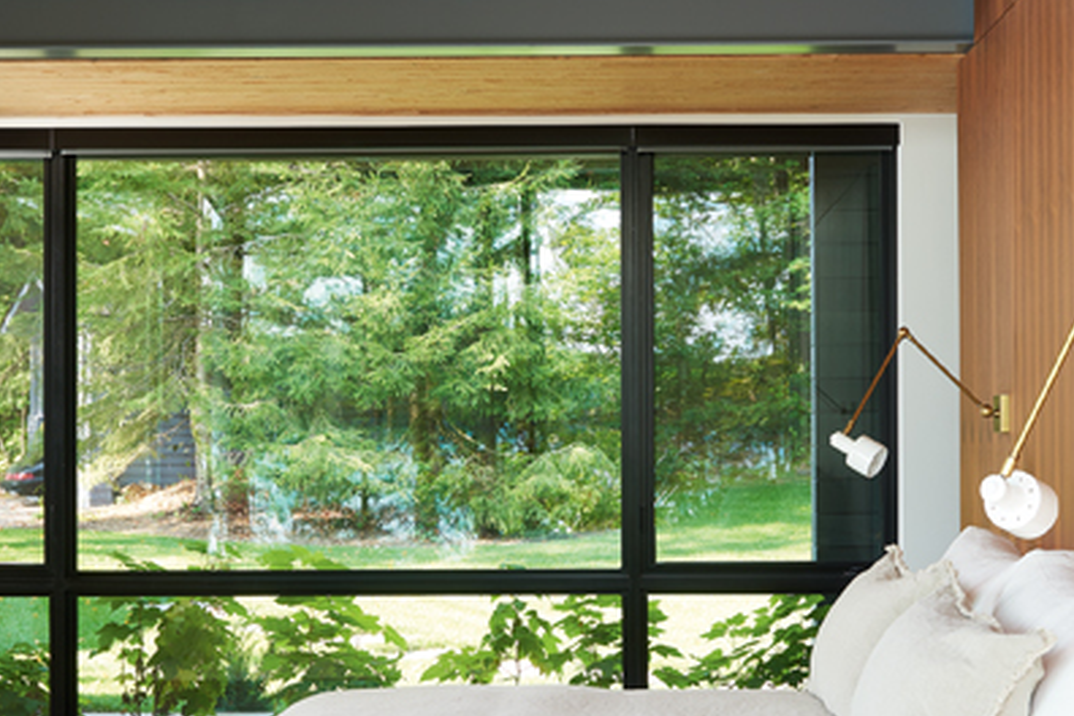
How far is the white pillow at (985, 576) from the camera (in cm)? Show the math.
Endpoints: (1004, 536), (969, 608)
Physical size ≈ 19.8 cm
Size in the image = sqrt((1004 - 969)^2 + (608 - 536)^2) = 80 px
Focal length ≈ 1600 px
Distance from the camera = focal length * physical size / size in the image = 1600 * 19.8 / 80 = 396.0 cm
